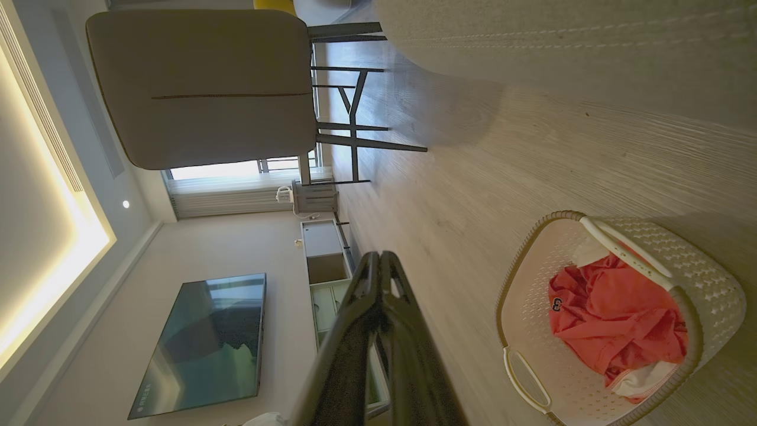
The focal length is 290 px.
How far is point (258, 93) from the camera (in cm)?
83.1
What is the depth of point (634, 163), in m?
0.411
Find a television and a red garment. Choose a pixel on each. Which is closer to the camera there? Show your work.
Television: at (203, 367), depth ~ 187.9 cm
Red garment: at (616, 318), depth ~ 37.8 cm
Compare the depths: 37.8 < 187.9
Closer to the camera: red garment
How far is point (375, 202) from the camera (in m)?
1.902
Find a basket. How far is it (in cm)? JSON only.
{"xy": [558, 385], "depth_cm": 45.0}
